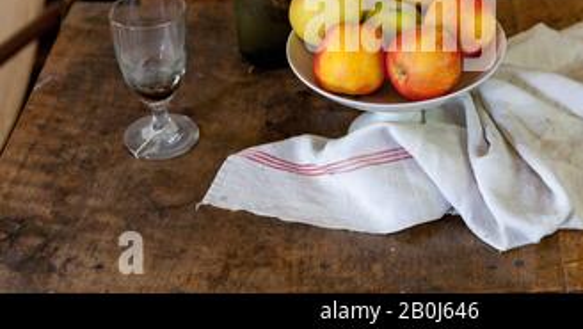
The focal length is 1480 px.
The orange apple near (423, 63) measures 0.07m across.
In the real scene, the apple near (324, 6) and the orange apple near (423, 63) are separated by 0.13m, point to point.
